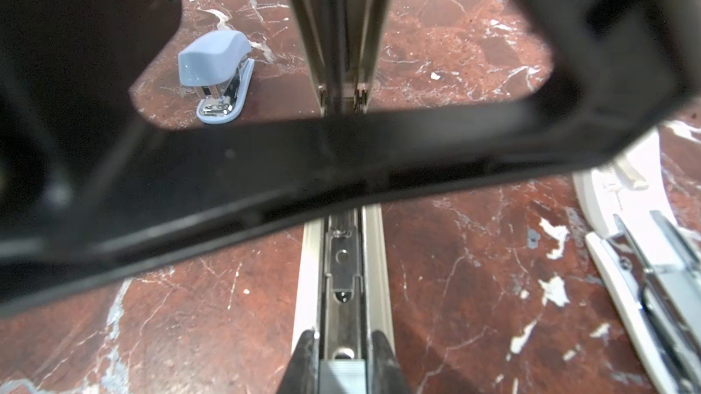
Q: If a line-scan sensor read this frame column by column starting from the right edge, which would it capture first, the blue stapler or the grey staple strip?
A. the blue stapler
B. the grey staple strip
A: B
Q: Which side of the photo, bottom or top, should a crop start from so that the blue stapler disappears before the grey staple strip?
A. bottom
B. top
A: B
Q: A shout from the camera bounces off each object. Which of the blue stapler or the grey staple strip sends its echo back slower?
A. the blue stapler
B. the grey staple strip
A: A
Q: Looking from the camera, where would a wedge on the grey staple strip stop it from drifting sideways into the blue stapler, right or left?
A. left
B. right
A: A
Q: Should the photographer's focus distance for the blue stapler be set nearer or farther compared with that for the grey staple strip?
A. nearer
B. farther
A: B
